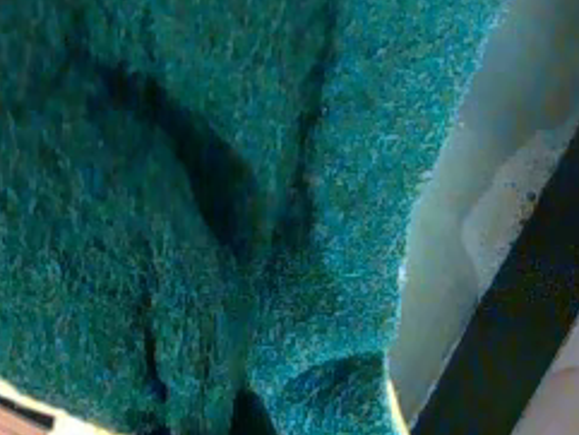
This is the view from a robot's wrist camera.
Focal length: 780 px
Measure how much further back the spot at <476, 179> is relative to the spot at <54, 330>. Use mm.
151 millimeters
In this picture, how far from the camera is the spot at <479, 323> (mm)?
247 millimeters
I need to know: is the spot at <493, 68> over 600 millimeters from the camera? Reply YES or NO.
NO
